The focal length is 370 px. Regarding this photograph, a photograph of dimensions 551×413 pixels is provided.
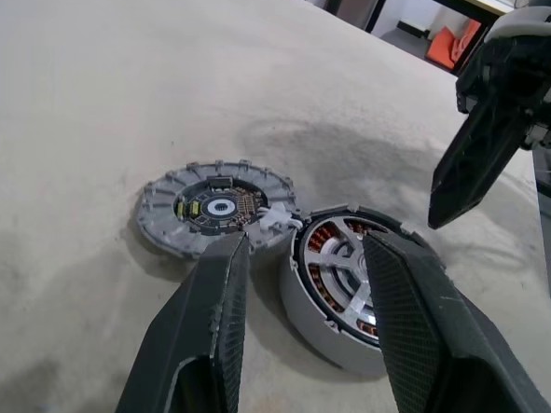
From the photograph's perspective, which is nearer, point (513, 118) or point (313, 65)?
point (513, 118)

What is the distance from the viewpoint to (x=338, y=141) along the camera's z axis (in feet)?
1.129

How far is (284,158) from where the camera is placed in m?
0.297

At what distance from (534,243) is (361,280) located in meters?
0.233

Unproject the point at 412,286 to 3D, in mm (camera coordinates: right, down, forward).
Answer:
(27, 16, 71)

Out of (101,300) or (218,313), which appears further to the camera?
(101,300)

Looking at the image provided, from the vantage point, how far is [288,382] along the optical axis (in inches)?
6.57

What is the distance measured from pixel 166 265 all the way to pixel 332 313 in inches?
3.49

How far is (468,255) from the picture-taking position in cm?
27.9

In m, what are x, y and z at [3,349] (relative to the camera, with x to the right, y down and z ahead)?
(-0.109, 0.057, 0.143)

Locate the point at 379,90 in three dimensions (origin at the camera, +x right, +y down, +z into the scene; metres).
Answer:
(0.133, -0.147, 0.466)

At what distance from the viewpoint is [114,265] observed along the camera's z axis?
185 millimetres

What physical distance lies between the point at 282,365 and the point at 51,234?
135 millimetres

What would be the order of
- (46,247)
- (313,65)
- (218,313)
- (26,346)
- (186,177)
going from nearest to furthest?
(218,313) < (26,346) < (46,247) < (186,177) < (313,65)

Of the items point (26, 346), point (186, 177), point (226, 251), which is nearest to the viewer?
point (226, 251)

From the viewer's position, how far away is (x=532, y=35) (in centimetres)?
18.2

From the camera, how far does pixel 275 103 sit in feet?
1.184

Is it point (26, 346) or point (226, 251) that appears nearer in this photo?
point (226, 251)

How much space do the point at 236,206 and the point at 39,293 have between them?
0.105 m

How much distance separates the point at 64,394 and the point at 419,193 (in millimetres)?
289

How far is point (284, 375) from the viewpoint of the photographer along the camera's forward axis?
169 mm

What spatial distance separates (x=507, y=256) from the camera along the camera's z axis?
0.965ft

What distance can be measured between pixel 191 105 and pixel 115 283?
0.599 feet
